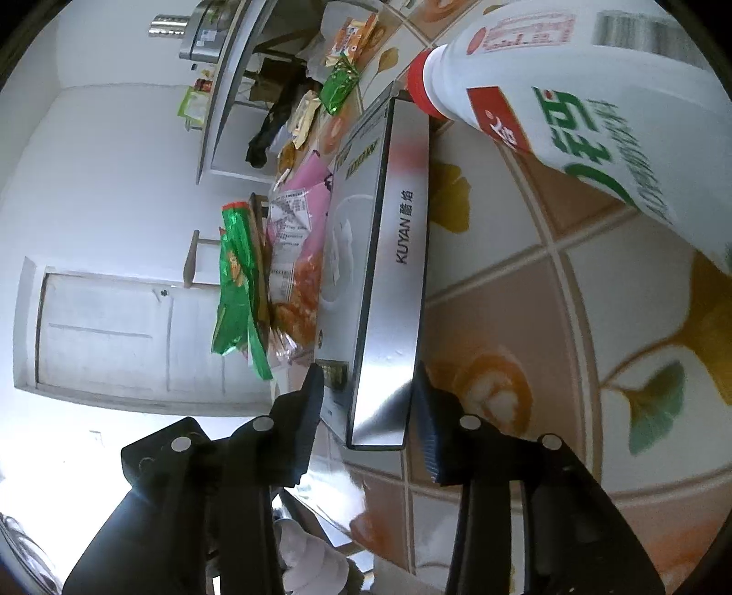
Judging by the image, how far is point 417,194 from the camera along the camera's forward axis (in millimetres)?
121

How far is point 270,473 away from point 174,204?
2014mm

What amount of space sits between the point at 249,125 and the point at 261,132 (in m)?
0.587

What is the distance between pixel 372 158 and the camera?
13.0 cm

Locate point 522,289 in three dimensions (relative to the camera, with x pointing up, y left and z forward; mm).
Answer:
(5, -58, 91)

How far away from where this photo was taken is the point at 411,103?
4.99 inches

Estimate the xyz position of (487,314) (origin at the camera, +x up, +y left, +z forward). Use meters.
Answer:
(-0.005, -0.049, 0.104)

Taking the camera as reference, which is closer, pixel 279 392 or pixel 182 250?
pixel 279 392

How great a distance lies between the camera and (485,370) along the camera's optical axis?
0.331ft

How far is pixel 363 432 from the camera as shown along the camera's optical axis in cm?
10.7

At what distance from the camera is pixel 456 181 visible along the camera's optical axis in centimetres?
12.1

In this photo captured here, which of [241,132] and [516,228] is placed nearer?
[516,228]

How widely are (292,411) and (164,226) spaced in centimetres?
195.4

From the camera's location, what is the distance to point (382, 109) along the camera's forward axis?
0.431 feet

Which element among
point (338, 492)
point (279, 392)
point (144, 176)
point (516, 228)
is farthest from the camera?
point (144, 176)

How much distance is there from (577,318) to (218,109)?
1167 millimetres

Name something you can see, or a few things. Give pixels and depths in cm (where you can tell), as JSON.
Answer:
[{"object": "bottle", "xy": [595, 114]}, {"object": "white glove", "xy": [311, 563]}, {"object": "box", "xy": [394, 274], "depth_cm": 11.5}]

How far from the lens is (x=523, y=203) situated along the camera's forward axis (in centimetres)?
9.1
